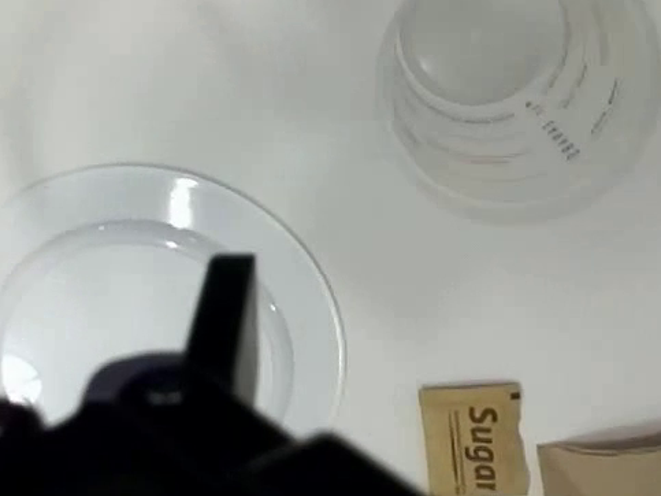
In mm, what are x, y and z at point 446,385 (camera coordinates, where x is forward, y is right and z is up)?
(475, 55, -64)

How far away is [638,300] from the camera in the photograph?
461 mm

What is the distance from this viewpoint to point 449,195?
1.451 feet

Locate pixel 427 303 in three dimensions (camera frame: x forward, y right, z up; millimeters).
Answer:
(460, 44, -25)

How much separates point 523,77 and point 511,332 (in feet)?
0.39

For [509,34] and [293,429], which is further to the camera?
[293,429]

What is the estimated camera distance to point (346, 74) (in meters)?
0.42

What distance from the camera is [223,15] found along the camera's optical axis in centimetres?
41.2

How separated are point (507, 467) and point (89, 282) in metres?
0.21

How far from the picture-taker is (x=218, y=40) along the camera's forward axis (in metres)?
0.42

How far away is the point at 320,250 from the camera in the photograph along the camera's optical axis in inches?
17.74

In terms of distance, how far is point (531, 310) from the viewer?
1.516ft

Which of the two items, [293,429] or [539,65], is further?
[293,429]

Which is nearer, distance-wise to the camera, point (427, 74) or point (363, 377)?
point (427, 74)

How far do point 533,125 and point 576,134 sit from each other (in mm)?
20

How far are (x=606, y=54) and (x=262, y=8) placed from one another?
148mm

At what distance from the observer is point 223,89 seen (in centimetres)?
42.4

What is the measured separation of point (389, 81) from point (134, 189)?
0.12 meters

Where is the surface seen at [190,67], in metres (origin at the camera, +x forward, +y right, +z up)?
(0.420, -0.059, 0.076)

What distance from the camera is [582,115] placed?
1.411ft

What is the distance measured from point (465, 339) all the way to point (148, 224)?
0.505ft
